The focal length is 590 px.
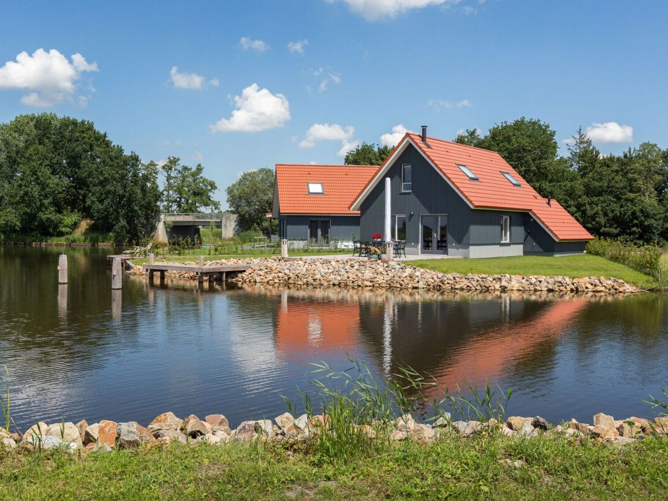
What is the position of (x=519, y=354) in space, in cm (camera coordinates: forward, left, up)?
(1342, -420, -235)

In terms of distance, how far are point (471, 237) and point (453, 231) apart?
116cm

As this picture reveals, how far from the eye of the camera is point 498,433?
7.12 m

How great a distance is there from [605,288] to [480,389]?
16612 mm

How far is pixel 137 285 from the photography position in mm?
28161

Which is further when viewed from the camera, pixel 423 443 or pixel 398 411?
pixel 398 411

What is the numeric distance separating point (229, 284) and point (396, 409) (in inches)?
785

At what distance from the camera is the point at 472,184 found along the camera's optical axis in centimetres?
3158

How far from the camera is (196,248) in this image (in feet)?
131

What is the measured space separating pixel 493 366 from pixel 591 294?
1381 cm

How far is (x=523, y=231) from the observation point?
34.3m

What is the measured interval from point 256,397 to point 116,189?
6192 centimetres

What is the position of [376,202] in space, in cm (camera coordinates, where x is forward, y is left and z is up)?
(3473, -253, 285)

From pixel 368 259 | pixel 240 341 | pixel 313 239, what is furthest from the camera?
pixel 313 239

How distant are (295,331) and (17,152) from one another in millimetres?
70214

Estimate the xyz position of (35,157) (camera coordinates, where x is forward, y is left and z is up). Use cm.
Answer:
(7030, 3596, 1115)

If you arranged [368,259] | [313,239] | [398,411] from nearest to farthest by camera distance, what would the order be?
1. [398,411]
2. [368,259]
3. [313,239]

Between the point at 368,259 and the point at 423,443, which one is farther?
the point at 368,259

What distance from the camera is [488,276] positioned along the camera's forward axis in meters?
25.4

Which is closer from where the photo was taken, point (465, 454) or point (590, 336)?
point (465, 454)

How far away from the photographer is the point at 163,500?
516cm

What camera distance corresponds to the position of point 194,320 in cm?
1812

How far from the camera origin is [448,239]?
103ft
